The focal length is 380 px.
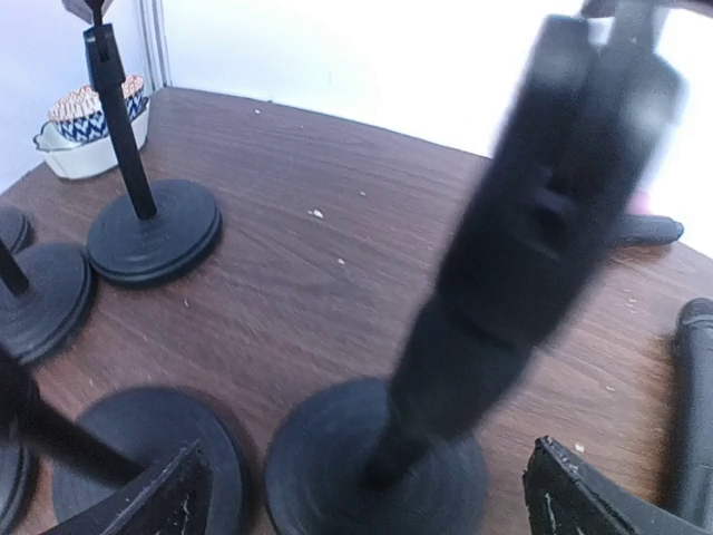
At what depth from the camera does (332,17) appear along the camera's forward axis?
1.239 ft

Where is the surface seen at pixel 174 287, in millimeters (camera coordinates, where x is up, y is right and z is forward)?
(-15, -128, 236)

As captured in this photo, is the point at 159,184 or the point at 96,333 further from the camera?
the point at 159,184

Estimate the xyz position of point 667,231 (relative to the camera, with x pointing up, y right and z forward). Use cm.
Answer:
(3.6, 32.3, 30.8)

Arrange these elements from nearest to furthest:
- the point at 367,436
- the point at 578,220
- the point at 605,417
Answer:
the point at 578,220
the point at 367,436
the point at 605,417

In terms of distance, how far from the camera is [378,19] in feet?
1.19

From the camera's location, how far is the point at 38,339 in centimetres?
17.4

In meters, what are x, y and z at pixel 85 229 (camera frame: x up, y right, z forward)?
(0.031, -0.238, 0.264)

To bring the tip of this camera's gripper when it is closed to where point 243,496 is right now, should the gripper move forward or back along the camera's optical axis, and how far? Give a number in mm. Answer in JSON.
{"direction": "forward", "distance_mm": 52}

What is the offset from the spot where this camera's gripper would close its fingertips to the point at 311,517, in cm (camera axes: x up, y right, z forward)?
(-5.4, -2.3, 4.5)

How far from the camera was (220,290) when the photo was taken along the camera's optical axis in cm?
23.8

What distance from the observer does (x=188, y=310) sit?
224mm

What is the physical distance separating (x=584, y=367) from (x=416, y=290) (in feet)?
0.43

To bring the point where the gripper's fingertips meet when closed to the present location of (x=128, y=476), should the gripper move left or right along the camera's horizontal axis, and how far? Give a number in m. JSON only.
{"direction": "left", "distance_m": 0.099}

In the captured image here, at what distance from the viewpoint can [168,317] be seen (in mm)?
219

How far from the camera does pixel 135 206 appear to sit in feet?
0.78

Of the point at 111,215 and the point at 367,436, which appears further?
the point at 111,215

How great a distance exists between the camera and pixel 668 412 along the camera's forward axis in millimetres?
194

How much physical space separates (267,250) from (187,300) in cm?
6.9

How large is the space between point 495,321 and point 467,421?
1.16 inches

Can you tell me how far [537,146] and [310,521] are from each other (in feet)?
0.53

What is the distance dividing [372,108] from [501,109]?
157mm

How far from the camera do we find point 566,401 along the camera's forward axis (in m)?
0.20

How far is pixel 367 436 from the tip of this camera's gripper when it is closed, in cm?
7.7

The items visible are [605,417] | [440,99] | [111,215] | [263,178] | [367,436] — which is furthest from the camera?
[440,99]

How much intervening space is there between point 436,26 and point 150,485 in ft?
1.42
